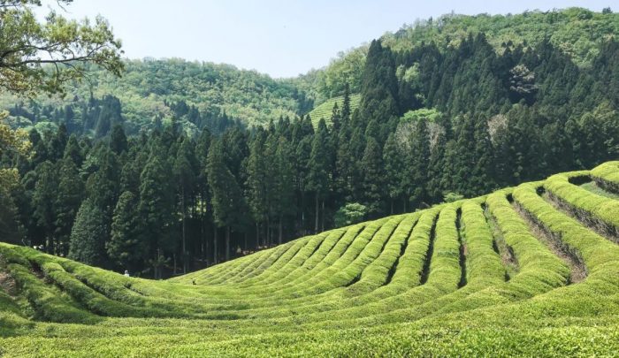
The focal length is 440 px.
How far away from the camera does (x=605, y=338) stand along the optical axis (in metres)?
8.64

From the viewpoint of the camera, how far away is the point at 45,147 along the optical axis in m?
71.2

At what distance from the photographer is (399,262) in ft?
95.7

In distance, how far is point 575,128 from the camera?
77312 mm

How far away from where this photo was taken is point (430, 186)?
71625 millimetres

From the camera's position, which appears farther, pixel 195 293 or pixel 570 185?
pixel 570 185

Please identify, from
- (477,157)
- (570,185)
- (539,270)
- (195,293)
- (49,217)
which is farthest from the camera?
(477,157)

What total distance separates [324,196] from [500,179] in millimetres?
28100

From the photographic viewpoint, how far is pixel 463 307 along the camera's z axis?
16219mm

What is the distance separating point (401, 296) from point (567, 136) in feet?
230

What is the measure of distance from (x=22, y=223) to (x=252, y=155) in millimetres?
31912

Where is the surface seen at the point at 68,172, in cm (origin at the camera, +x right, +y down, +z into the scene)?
(-3237, -83, 5912)

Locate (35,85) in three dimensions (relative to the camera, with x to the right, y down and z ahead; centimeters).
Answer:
(-1055, -361, 1697)

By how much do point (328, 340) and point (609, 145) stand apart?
285 feet

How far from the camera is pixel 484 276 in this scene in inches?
886

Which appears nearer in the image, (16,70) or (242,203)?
(16,70)

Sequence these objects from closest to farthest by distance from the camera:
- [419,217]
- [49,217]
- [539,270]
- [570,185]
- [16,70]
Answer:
[16,70] < [539,270] < [570,185] < [419,217] < [49,217]

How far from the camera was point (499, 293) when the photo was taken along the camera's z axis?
17203 millimetres

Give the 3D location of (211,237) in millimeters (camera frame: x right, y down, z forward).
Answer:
(-15223, 9092, 68562)

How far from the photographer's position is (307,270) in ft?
112

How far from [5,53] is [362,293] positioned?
19.1 m

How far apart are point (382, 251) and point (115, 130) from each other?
2416 inches
